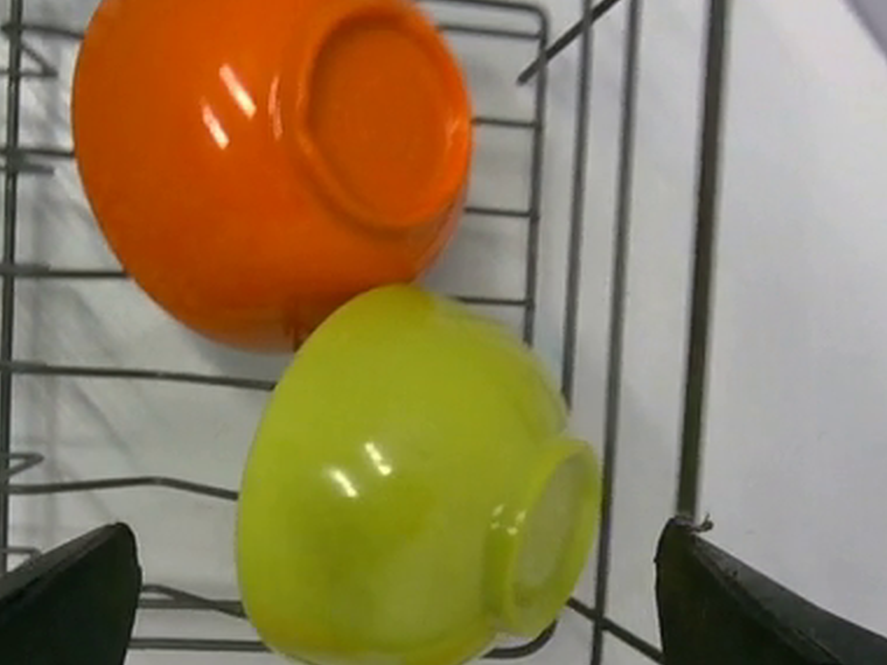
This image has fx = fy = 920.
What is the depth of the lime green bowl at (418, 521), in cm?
23.4
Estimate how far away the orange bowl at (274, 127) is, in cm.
23.2
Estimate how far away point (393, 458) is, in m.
0.212
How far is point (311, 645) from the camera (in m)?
0.227
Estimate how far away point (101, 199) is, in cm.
23.1
